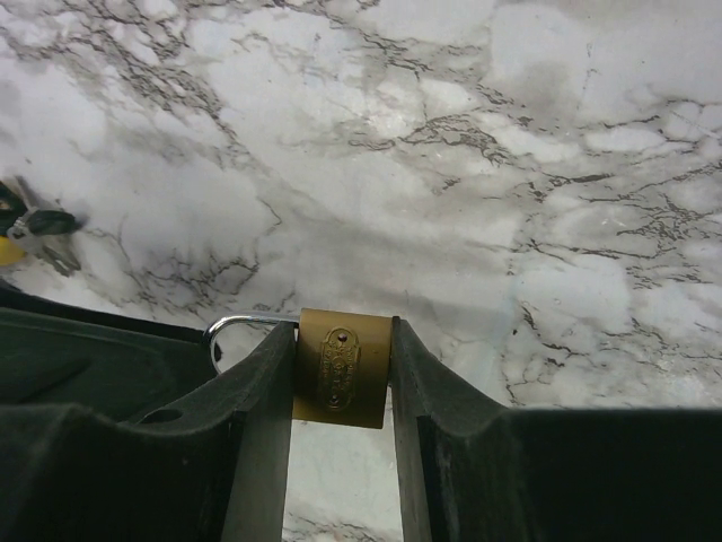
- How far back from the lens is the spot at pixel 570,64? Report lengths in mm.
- 159 millimetres
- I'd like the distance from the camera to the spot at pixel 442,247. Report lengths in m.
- 0.189 metres
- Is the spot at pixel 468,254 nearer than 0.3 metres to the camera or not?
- yep
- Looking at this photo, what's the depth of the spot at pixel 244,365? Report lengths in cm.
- 10.3 centimetres
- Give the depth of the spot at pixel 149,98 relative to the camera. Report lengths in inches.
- 9.1 inches
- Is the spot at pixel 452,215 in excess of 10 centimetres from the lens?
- yep
